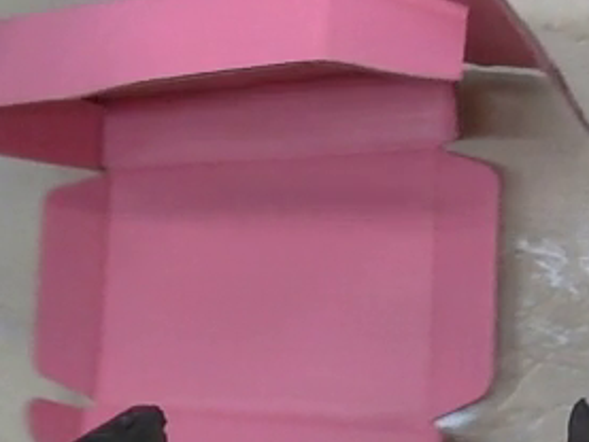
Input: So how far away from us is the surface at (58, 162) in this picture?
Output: 27.5 cm
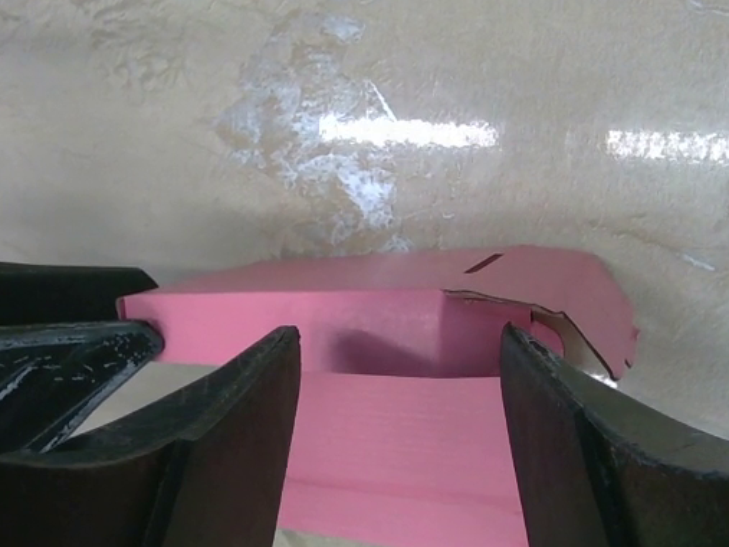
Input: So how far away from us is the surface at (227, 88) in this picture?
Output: 27.6 cm
